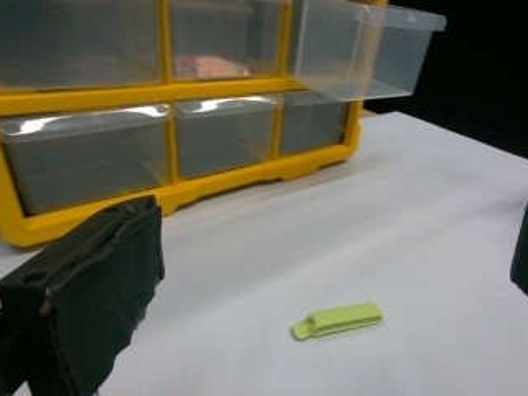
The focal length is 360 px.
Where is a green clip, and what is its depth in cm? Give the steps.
Pixel: (337, 320)
Edges: (291, 330), (379, 310)
Size in the image = √((379 - 291)² + (330 - 310)²) = 90 px
Physical size ≈ 6.5 cm
Distance from the camera = focal length × physical size / size in the image = 360 × 6.5 / 90 = 26.0 cm
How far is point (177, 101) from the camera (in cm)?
30.4
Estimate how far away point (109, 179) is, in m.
0.301
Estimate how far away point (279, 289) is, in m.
0.275
